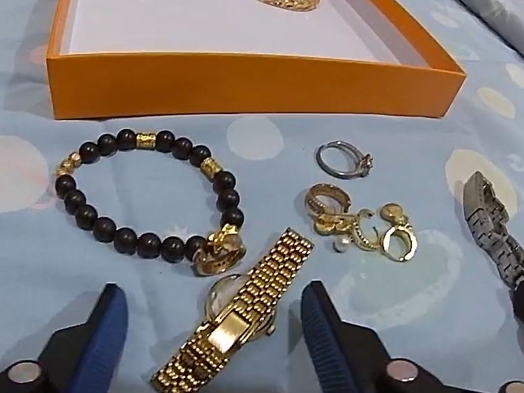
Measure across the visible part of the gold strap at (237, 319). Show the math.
Actual span: about 1.3 cm
Edge pixels: (224, 307), (255, 336)
Span in pixels = sqrt((255 - 224)^2 + (336 - 307)^2) = 42 px
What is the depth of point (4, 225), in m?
0.133
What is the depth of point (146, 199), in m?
0.149
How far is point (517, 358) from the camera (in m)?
0.123
